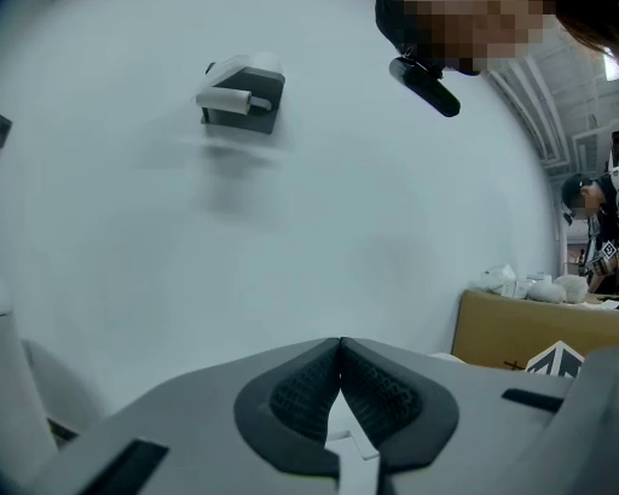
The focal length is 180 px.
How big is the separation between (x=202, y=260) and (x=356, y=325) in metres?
0.40

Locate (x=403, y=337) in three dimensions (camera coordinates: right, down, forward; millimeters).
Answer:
(285, 286, 486)

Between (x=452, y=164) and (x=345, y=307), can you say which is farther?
(x=452, y=164)

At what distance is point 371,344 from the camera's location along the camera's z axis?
0.300 feet

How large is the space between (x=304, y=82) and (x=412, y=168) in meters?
0.42

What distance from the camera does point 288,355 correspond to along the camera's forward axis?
3.43 inches

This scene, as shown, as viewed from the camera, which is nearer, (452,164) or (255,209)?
(255,209)

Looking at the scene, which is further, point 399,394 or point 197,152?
point 197,152

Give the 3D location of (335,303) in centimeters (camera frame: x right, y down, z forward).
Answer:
(6.2, 14.1, 43.9)

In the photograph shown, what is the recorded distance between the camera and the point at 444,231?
522 mm

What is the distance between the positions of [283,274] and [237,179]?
0.24m

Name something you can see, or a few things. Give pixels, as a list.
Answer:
- holder (266, 86)

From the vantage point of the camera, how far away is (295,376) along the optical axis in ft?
0.23

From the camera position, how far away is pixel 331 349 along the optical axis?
0.10m

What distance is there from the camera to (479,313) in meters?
0.46

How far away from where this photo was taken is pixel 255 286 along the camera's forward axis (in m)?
0.40

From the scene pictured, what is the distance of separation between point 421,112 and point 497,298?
0.73 meters

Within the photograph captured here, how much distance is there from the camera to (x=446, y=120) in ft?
1.77
